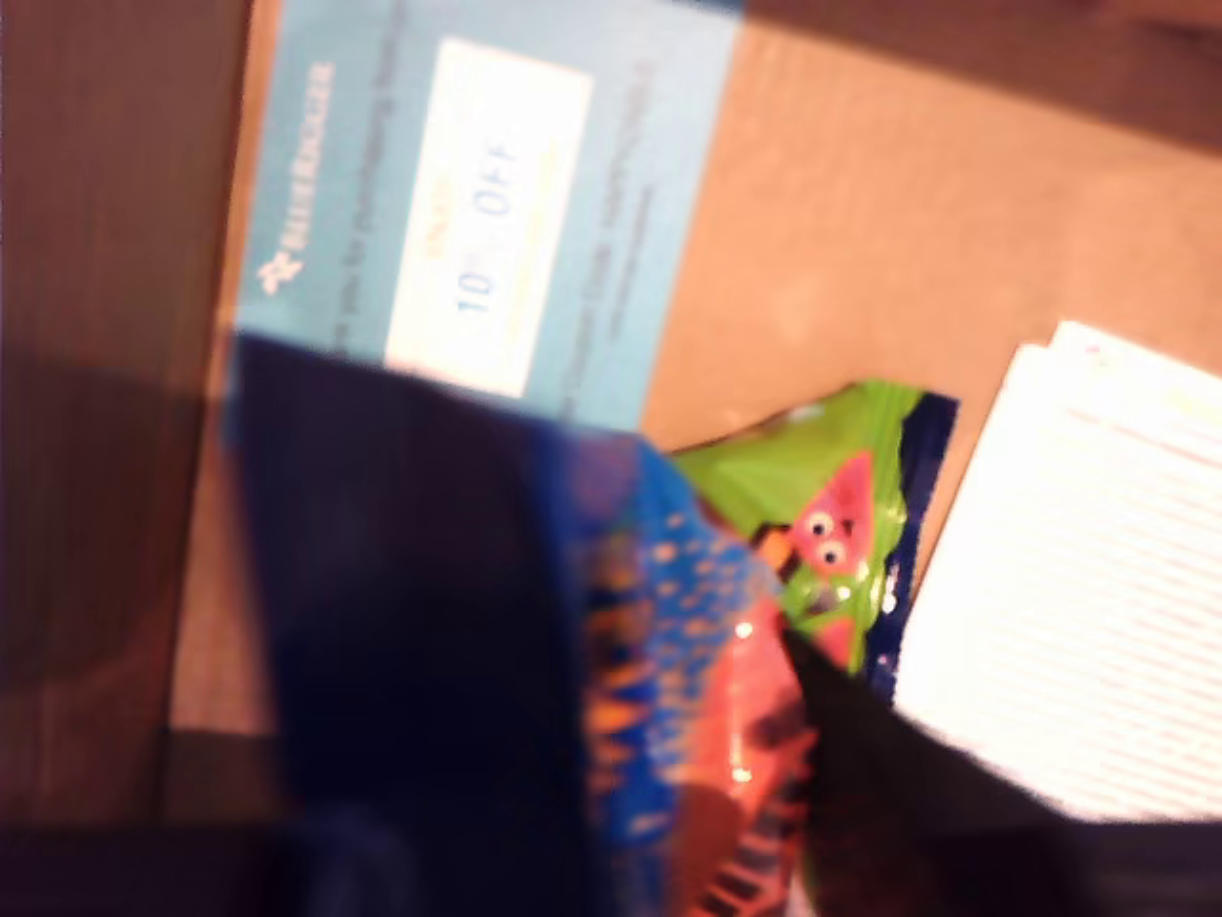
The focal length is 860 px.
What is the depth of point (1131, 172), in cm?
13.9
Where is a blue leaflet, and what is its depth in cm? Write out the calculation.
Position in the image: (489, 191)
Opposite edges: (263, 139), (689, 216)
Size in pixels = sqrt((689 - 263)**2 + (216 - 139)**2) = 433 px
Actual size ~ 6.2 cm
Depth = focal length * actual size / size in pixels = 860 * 6.2 / 433 = 12.3 cm
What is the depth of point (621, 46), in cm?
12.5
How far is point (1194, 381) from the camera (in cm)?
14.6
